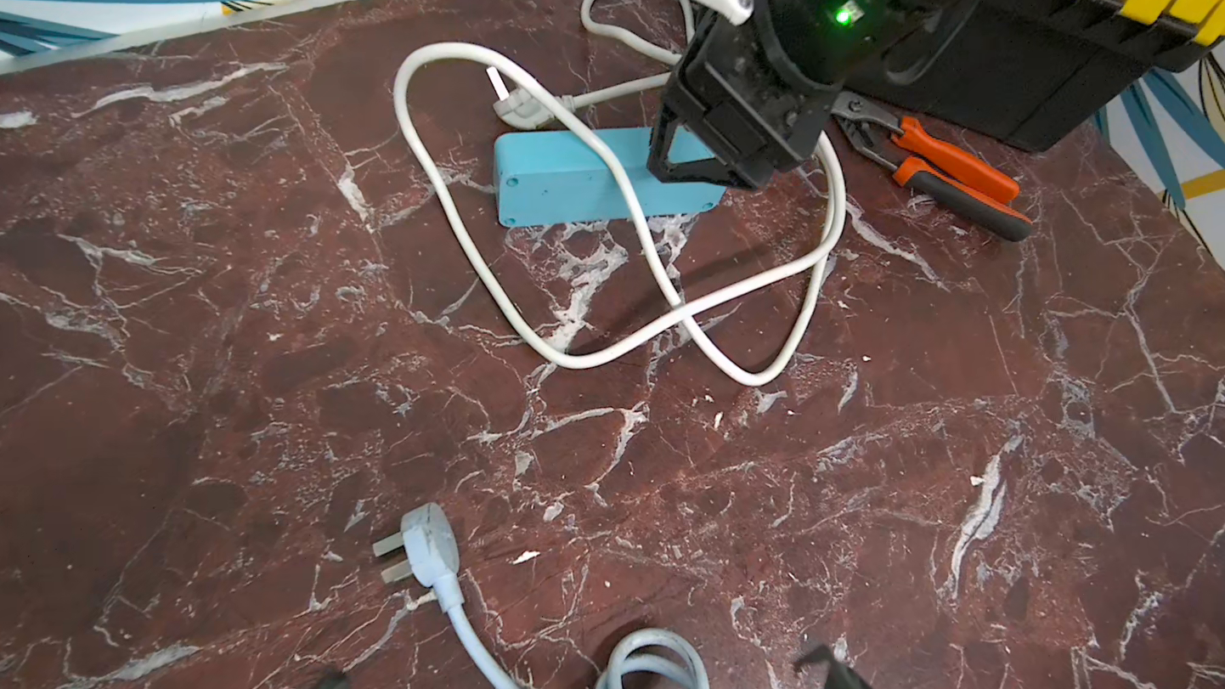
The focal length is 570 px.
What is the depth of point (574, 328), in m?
0.370
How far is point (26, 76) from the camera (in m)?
0.369
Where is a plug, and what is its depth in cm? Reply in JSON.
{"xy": [426, 537], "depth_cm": 28.5}
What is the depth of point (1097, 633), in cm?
35.6
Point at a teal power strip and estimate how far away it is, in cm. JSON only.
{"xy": [556, 187], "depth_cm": 36.2}
